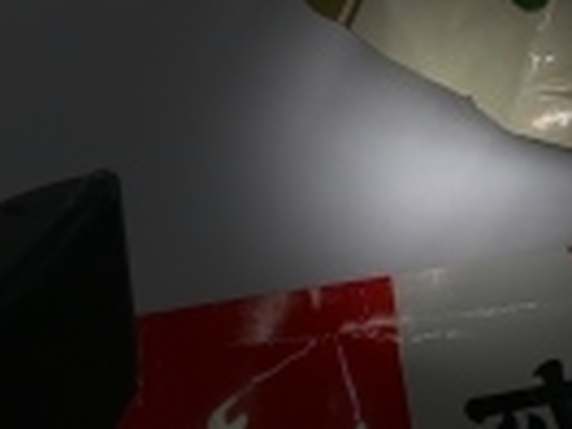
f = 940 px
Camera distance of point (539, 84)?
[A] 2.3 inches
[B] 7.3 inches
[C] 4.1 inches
B

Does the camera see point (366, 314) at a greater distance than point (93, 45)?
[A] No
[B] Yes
A

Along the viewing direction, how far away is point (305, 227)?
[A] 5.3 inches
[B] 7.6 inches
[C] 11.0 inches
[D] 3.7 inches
B

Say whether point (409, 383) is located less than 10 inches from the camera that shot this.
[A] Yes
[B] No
A

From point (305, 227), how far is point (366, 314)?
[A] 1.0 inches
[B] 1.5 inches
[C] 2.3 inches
A

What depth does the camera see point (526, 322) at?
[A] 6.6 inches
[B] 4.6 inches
A

